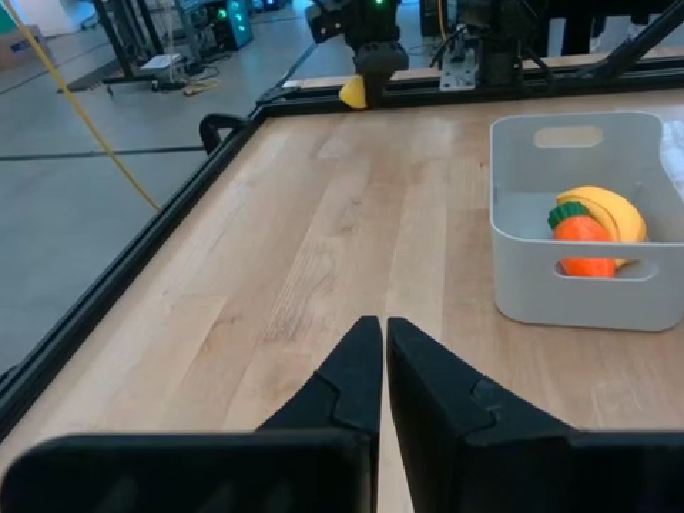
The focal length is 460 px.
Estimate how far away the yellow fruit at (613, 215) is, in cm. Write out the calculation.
True span ≈ 6.9 cm
Endpoints: (572, 188), (646, 237)
Apparent span = √((646 − 572)² + (237 − 188)²) = 89 px
Distance from the camera = focal length × true span ÷ apparent span = 460 × 6.9 ÷ 89 = 35.7 cm
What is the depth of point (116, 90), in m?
4.77
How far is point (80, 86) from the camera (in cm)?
493.4
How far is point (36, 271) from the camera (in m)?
2.26
